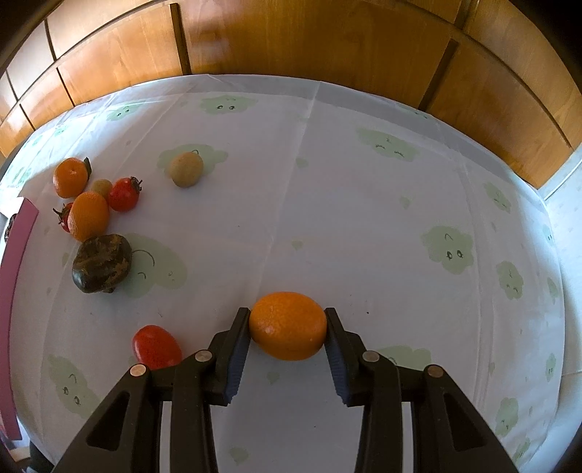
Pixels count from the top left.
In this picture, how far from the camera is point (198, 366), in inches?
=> Roughly 2.7 inches.
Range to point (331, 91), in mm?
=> Roughly 226 millimetres.
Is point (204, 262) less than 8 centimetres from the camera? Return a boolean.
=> false
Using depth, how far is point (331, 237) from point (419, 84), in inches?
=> roughly 11.3 inches
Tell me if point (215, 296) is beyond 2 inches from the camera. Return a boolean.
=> true
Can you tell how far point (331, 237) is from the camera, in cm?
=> The depth is 14.7 centimetres.
